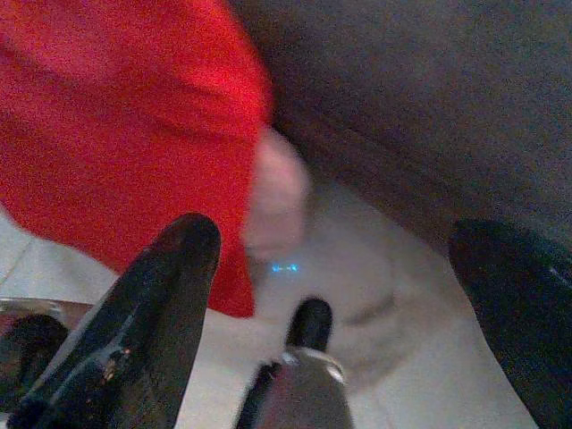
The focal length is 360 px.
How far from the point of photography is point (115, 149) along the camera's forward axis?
0.257m

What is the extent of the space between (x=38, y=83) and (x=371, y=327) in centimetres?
54.4

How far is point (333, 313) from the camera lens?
2.016 ft

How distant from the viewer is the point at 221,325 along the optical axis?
2.122 ft

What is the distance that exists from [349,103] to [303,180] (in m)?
0.127

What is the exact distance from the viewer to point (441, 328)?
58.0 cm

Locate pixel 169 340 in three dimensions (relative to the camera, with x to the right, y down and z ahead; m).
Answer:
(-0.022, 0.024, 0.066)

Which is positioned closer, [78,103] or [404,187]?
[78,103]

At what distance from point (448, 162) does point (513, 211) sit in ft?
0.191

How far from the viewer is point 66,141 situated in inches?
10.72

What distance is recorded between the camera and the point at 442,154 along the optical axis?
0.253 meters

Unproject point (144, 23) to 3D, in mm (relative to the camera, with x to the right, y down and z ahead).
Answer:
(-69, -91, 176)

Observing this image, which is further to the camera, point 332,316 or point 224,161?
point 332,316

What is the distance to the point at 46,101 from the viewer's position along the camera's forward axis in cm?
25.1

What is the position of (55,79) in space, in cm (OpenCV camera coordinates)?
(-15.0, -8.4, 23.3)

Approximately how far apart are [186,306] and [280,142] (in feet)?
0.875

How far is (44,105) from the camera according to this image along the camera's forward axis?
25.6cm

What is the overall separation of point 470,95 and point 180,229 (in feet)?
0.686

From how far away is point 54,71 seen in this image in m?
0.229

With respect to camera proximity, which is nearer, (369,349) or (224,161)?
(224,161)

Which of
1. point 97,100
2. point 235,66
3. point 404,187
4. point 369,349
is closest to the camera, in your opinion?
point 235,66

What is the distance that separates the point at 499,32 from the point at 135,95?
0.711 feet

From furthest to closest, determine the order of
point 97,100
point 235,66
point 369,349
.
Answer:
point 369,349, point 97,100, point 235,66
